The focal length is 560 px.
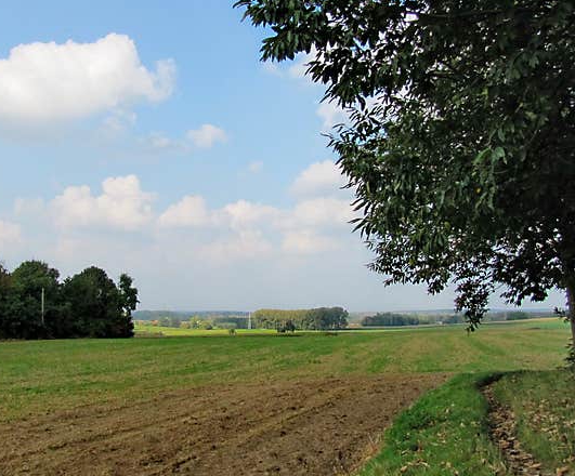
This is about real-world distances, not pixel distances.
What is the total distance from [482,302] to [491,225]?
35.7 feet

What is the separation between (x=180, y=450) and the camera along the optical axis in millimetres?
10614

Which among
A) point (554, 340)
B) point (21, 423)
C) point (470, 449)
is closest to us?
point (470, 449)

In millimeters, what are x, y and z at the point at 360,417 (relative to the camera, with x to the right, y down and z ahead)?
(1876, 4685, 14746)

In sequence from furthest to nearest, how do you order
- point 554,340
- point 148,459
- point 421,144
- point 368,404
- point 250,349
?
1. point 554,340
2. point 250,349
3. point 368,404
4. point 148,459
5. point 421,144

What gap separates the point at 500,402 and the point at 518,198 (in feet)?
25.0

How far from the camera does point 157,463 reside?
964cm

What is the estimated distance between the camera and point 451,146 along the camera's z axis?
660 cm

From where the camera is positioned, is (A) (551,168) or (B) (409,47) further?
(A) (551,168)

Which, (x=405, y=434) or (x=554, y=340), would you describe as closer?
(x=405, y=434)

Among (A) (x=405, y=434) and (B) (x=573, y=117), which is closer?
(B) (x=573, y=117)

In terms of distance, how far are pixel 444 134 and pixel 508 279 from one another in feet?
34.9

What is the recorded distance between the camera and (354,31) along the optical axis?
552cm

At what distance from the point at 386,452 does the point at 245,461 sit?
253 centimetres

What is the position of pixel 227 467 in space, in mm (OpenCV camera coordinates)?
(-1019, 3908, 9435)

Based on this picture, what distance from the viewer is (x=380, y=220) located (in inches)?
261

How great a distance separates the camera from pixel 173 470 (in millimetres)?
9226

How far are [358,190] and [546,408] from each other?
7.61 m

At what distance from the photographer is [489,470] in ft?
22.7

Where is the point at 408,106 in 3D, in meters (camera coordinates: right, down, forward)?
(1.61, -1.76, 7.67)

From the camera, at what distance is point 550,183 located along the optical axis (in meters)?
7.95

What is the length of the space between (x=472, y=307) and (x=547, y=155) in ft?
37.0

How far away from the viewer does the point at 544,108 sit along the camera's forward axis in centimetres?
517
